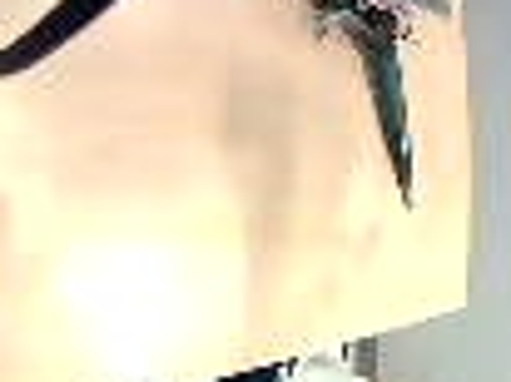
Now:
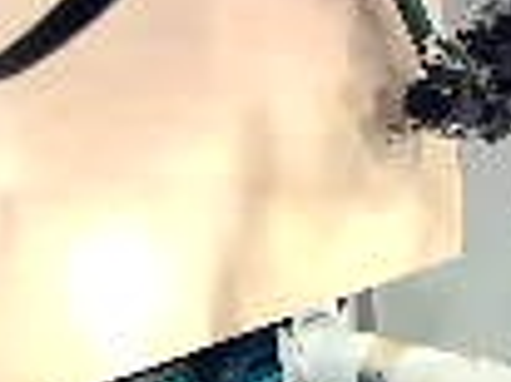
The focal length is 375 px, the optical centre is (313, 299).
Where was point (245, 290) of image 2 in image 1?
[260, 327]
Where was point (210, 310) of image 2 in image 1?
[227, 343]
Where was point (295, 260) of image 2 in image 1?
[308, 303]
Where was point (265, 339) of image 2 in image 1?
[268, 376]
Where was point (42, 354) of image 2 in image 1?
[60, 370]
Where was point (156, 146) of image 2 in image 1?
[186, 186]
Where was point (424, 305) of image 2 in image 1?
[422, 347]
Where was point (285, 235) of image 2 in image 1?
[297, 279]
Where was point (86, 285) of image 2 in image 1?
[109, 310]
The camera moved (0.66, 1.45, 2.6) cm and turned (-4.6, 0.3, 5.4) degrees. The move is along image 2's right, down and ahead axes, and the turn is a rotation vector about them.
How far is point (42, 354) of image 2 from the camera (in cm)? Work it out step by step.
Match in image 1: (60, 370)
Lens distortion: too large to triangulate
Depth by eye ≈ 28.1 cm
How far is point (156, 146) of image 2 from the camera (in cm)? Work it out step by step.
Match in image 1: (186, 186)
Lens distortion: too large to triangulate
Depth by eye ≈ 32.5 cm
